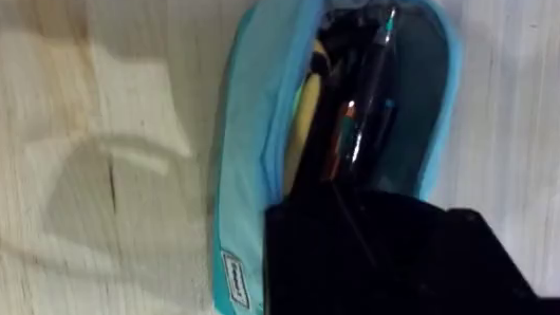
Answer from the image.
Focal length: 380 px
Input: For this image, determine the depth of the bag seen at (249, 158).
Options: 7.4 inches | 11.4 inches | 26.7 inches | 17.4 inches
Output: 7.4 inches
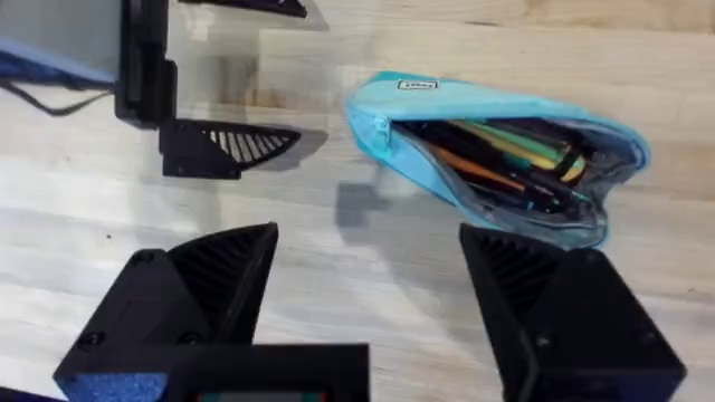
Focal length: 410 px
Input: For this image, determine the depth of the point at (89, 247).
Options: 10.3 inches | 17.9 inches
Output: 17.9 inches
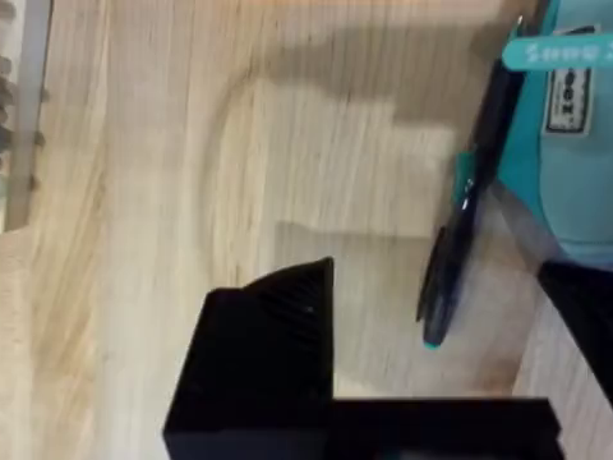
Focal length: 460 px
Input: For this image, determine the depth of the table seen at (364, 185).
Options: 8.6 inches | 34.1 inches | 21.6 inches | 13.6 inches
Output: 8.6 inches
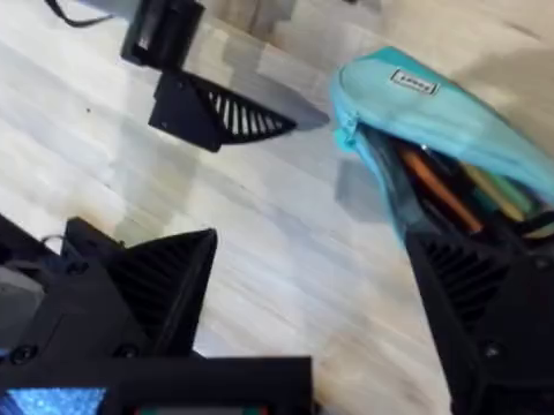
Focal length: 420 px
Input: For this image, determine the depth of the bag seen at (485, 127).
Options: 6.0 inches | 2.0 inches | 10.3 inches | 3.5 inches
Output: 10.3 inches
